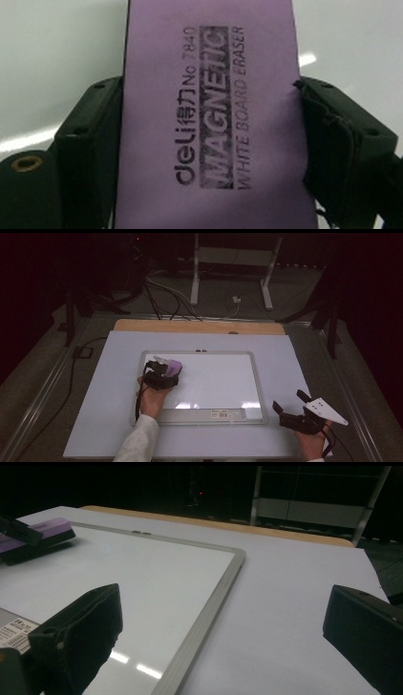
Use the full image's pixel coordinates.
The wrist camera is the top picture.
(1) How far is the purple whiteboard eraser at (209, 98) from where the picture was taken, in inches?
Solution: ~3.4 in.
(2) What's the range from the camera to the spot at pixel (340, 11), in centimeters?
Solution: ~16.2 cm.
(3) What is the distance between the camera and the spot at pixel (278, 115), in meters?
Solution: ~0.087 m.
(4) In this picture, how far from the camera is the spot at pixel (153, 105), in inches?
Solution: ~3.3 in.
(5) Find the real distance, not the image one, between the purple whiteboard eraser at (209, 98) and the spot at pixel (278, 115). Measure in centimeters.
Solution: ~1.8 cm.
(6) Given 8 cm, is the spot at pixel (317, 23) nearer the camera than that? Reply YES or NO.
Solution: NO.
